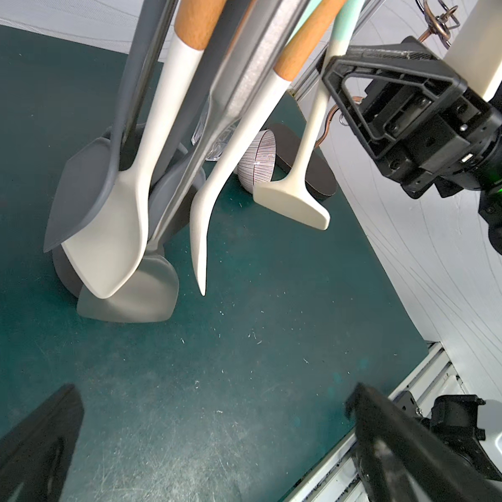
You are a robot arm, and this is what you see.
How far is the wooden handle at x=192, y=26 from the end of the gripper fingers?
Answer:
About 13.2 cm
